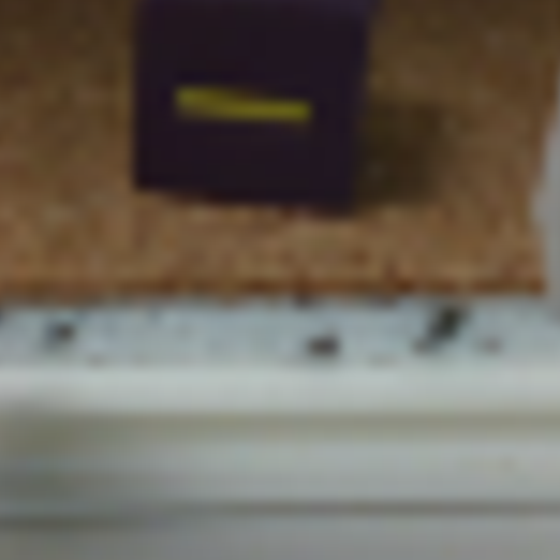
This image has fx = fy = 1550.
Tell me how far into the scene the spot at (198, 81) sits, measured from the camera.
0.23 meters
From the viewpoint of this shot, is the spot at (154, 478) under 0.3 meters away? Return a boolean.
True
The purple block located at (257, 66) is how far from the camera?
0.23 meters
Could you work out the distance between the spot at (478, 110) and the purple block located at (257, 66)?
0.06 meters
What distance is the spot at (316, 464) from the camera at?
0.21 meters
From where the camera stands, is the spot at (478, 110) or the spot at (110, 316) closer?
The spot at (110, 316)
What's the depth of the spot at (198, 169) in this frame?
0.24 meters
